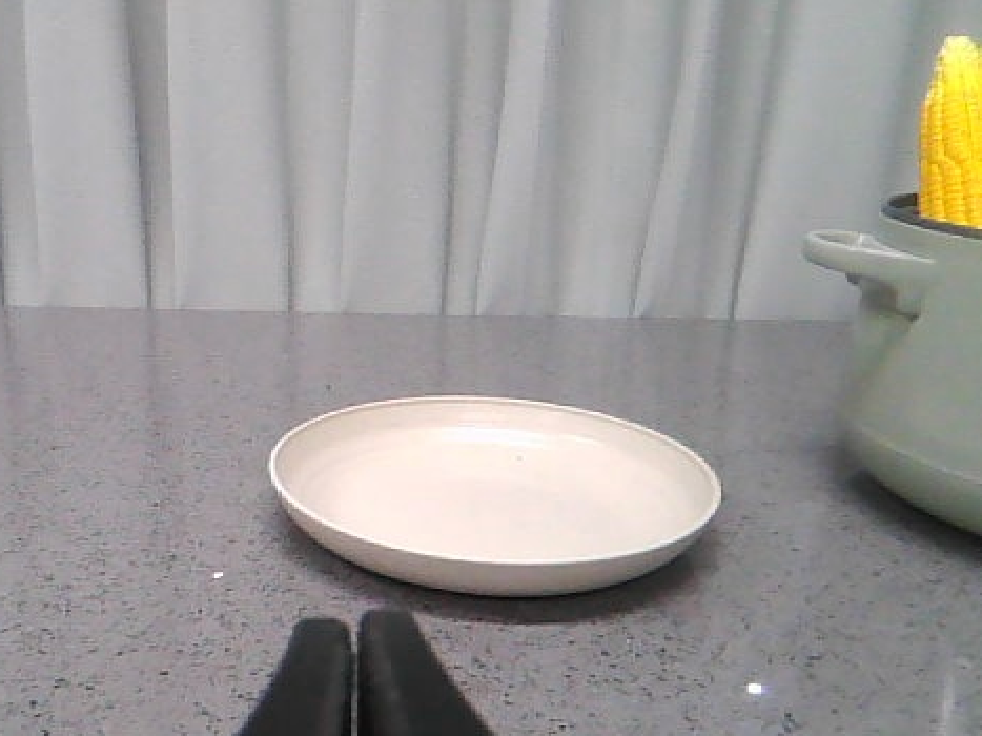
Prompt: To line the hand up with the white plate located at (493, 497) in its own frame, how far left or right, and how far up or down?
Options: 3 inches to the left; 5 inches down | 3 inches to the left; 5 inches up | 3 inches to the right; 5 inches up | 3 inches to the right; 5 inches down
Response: 3 inches to the right; 5 inches down

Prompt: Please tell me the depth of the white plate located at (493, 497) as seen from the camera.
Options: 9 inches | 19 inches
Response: 19 inches

